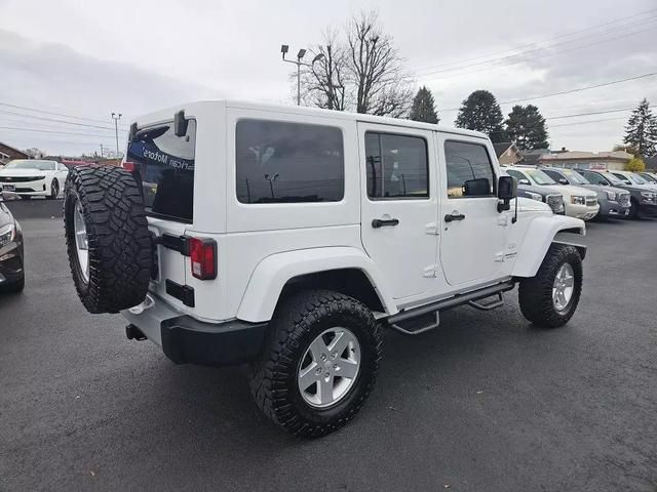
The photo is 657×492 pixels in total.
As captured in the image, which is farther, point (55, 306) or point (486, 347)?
point (55, 306)

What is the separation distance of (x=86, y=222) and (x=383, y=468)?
2.05m

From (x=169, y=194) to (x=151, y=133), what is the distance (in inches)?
23.1

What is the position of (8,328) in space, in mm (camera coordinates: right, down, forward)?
(-3111, 804, 4105)

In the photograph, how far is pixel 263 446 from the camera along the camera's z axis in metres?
2.45

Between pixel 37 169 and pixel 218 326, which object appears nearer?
pixel 218 326

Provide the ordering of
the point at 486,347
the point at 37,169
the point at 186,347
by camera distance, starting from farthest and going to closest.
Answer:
1. the point at 37,169
2. the point at 486,347
3. the point at 186,347

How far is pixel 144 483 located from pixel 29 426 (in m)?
1.00

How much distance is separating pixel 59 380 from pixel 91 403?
1.63 feet

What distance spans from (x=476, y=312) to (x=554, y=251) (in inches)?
44.8

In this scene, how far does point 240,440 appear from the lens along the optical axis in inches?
98.5

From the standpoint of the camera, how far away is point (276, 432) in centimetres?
259

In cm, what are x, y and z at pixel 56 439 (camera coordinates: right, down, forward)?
(-160, 114, 248)

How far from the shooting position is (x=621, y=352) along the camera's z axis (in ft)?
12.5

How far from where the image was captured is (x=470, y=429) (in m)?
2.62

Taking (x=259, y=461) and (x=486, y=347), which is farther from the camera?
(x=486, y=347)

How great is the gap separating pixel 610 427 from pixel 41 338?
4594mm

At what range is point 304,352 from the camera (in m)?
2.41

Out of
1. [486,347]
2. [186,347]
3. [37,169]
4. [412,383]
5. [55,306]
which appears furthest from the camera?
[37,169]

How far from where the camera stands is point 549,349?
3.85 m

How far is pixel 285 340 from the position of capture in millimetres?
2314

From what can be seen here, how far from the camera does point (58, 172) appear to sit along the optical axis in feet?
49.2

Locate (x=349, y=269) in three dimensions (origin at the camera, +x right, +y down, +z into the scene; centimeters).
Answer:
(13, 15, 267)
